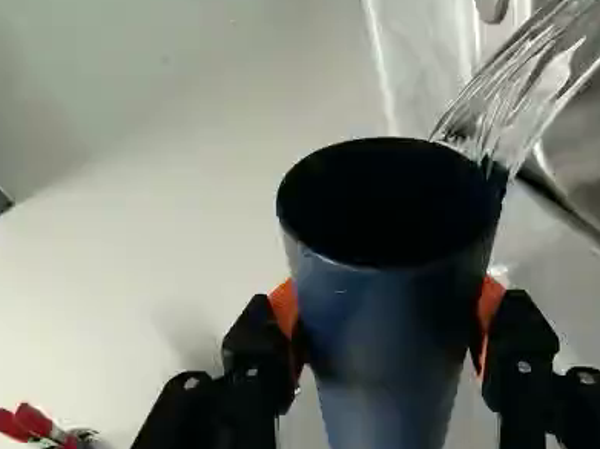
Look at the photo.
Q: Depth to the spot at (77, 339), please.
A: 591 millimeters
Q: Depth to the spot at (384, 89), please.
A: 396 millimeters
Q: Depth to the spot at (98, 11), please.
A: 384 millimeters
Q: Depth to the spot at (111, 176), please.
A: 469 millimeters
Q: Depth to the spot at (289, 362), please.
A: 140 millimeters
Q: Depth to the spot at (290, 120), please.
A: 434 millimeters
